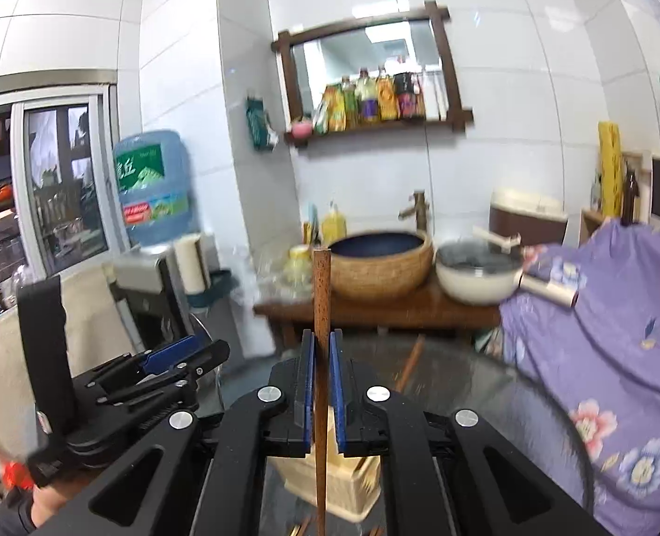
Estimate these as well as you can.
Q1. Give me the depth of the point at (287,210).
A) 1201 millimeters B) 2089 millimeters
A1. A

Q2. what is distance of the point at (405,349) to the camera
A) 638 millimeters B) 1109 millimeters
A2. A

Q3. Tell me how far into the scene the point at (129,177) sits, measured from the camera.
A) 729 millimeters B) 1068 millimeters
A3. A

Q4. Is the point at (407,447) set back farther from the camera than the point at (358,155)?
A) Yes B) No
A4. B

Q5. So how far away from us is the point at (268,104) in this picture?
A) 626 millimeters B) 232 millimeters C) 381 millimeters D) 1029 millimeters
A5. D

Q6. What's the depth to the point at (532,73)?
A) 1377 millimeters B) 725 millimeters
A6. B

